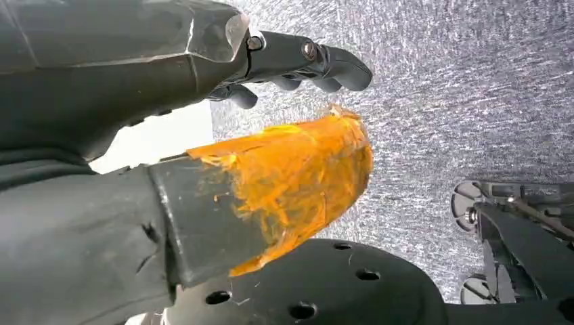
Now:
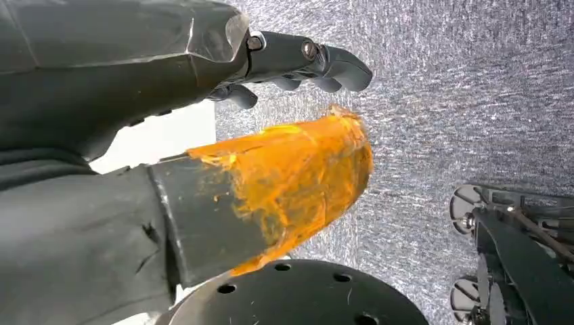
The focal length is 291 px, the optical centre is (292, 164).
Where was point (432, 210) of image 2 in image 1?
[434, 210]
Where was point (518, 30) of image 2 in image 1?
[499, 27]
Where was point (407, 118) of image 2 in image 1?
[402, 120]
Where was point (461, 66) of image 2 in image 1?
[450, 66]
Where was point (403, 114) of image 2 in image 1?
[397, 117]
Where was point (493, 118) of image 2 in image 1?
[485, 113]
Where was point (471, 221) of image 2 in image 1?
[473, 215]
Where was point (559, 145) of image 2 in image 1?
[552, 134]
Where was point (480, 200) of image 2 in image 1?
[480, 195]
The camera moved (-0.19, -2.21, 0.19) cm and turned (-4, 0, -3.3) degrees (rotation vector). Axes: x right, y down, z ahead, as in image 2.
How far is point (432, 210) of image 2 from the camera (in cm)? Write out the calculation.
Same point in image 1: (434, 210)
Lens distortion: small
Without the rotation = (434, 210) rotated by (4, 0, 3.3) degrees = (430, 197)
Parallax in y = 197 - 210 = -13 px
Pixels from centre = 197 - 164 = 33 px
Depth = (focal length * move down - pixels from centre * move ahead) / parallax = (291 * (-2.21) - 33 * 0.19) / (-13) = (-643.11 - 6.27) / (-13) = -649.38 / (-13) = 50.0 cm
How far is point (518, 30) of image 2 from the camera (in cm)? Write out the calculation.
Same point in image 1: (499, 27)
Lens distortion: small
Without the rotation = (499, 27) rotated by (4, 0, 3.3) degrees = (515, 14)
Parallax in y = 14 - 30 = -16 px
Pixels from centre = 14 - 164 = -150 px
Depth = (focal length * move down - pixels from centre * move ahead) / parallax = (291 * (-2.21) - (-150) * 0.19) / (-16) = (-643.11 - (-28.5)) / (-16) = -614.61 / (-16) = 38.4 cm
